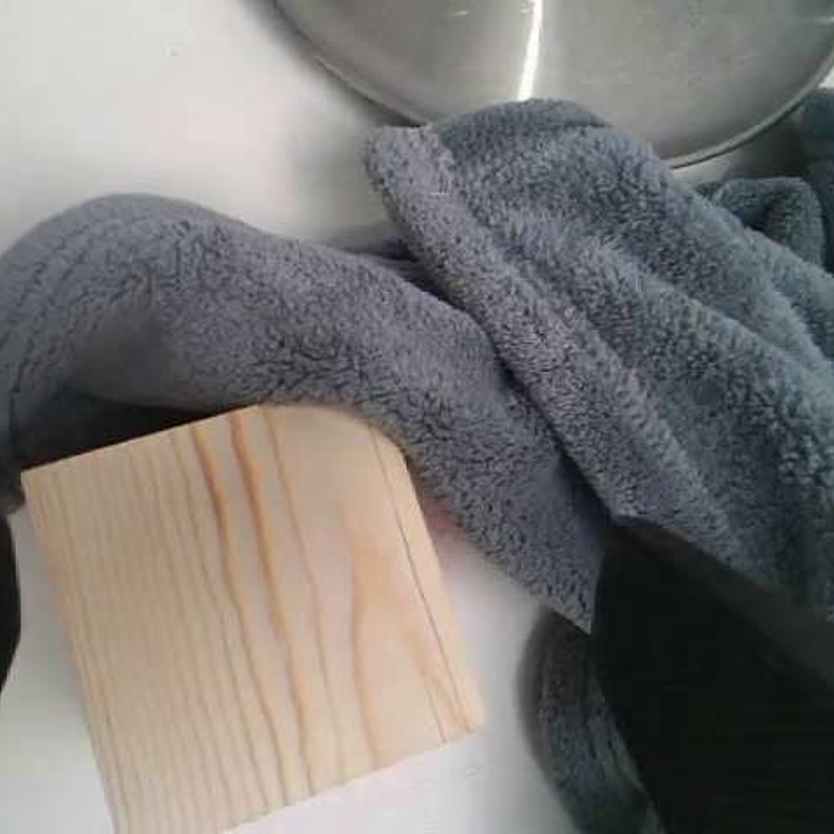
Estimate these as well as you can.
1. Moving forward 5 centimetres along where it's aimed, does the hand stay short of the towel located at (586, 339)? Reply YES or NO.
YES
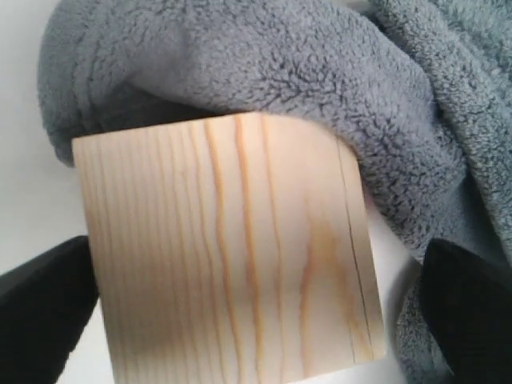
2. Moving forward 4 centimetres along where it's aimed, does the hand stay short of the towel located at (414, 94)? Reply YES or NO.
NO
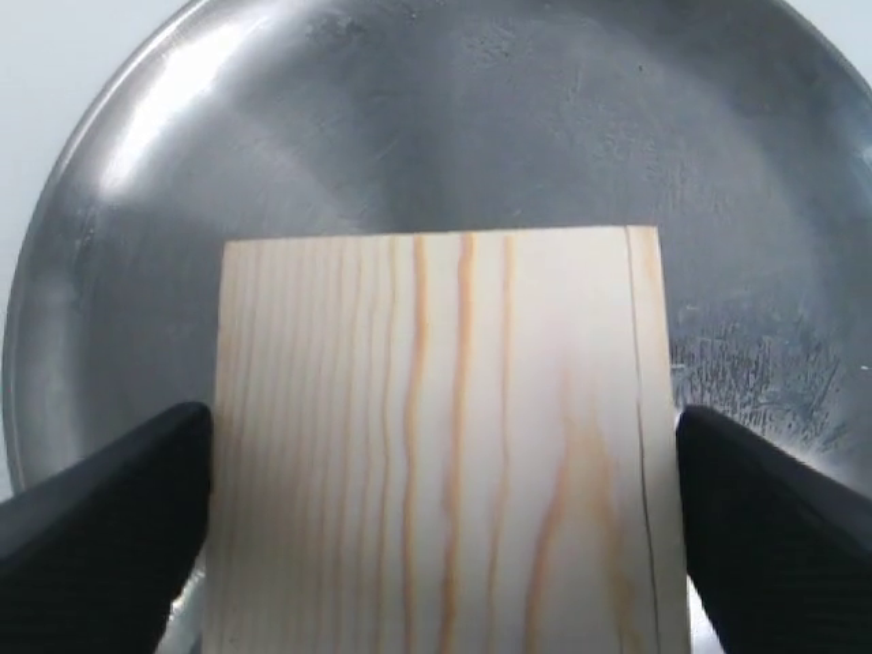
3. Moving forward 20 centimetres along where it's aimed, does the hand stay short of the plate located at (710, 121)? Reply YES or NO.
NO
